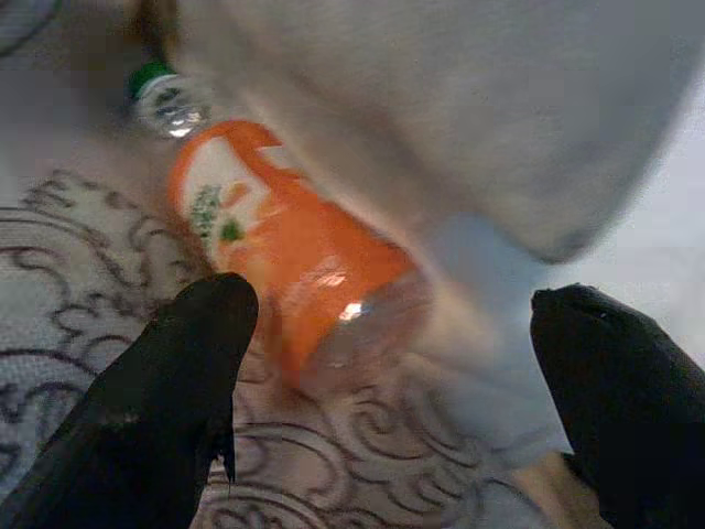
> Is an orange bottle in the frame? Write 1 for yes and 0 for no.
1
> From this vantage point, how far off is the spot at [535, 304]?
About 0.098 m
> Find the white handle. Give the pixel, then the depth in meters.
I don't see the white handle anywhere in the frame.
